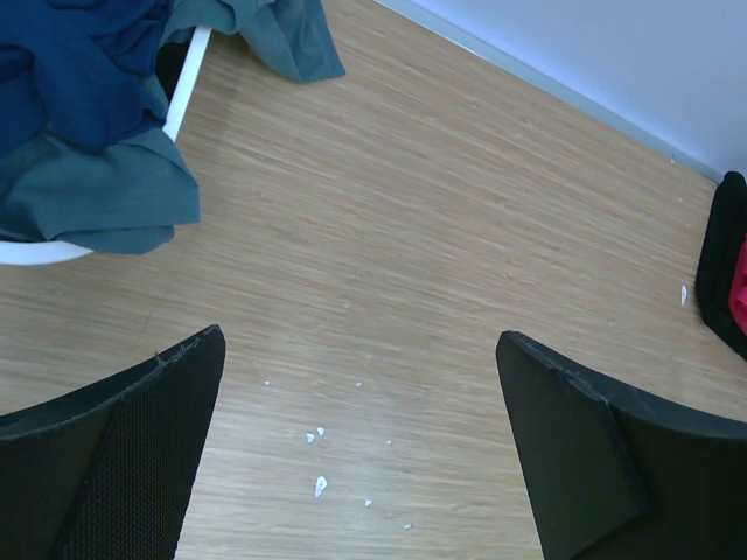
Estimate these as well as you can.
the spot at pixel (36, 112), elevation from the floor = 89 millimetres
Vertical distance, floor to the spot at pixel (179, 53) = 88 millimetres
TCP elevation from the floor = 250 millimetres
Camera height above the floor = 390 millimetres
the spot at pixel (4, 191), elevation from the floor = 73 millimetres
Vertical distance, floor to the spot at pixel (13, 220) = 80 millimetres
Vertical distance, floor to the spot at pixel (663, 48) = 98 millimetres
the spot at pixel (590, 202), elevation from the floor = 0 millimetres
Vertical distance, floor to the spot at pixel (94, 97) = 99 millimetres
